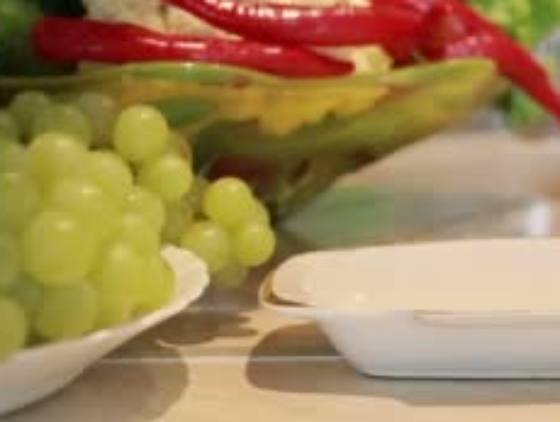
the red chili pepper near x=171, y=47 depth estimate = 1067 mm.
the bunch of green grapes near x=45, y=220 depth estimate = 854 mm.
the red chili pepper near x=171, y=47 maximum length = 139 mm.
